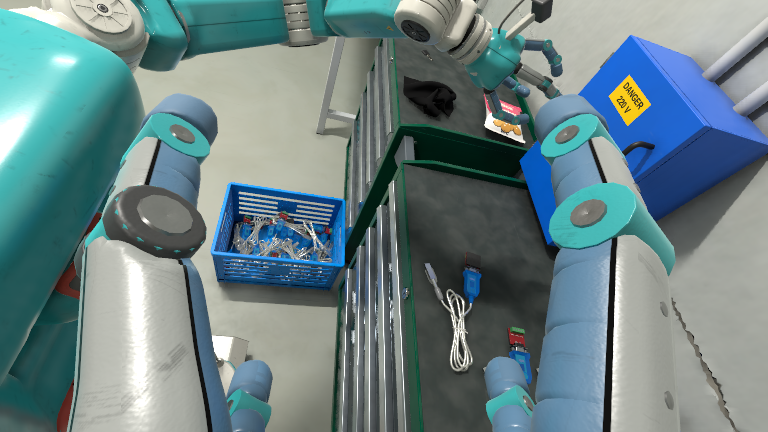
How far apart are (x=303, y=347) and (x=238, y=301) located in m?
0.316

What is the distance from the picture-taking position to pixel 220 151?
179.6 cm

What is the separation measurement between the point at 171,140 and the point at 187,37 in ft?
1.692

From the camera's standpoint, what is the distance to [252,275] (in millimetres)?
1394

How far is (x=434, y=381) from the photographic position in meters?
0.585

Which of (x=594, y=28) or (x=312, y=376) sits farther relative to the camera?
(x=312, y=376)

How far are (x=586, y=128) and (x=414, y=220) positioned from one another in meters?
0.691

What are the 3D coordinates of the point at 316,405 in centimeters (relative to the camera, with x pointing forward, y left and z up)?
(129.0, 24.5, -68.7)

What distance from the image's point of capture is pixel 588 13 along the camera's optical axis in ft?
3.364

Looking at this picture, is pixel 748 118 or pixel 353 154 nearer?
pixel 748 118

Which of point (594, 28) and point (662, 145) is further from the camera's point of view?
point (594, 28)

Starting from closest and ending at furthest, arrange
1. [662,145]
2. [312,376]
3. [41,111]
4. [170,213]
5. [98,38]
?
[170,213], [41,111], [98,38], [662,145], [312,376]

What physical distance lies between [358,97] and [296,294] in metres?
1.456

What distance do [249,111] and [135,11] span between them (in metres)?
1.687

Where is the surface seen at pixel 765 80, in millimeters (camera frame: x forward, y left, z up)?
(602, -645, 229)

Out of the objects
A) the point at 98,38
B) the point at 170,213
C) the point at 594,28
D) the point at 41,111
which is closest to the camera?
the point at 170,213

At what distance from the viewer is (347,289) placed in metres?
1.218

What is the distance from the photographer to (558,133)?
3.33 inches

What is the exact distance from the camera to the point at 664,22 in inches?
31.31

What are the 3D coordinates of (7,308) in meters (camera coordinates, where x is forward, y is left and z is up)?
(0.241, 0.254, -0.063)

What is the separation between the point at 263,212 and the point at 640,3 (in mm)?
1434

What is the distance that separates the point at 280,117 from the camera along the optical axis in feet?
6.767

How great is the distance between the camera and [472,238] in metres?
0.791
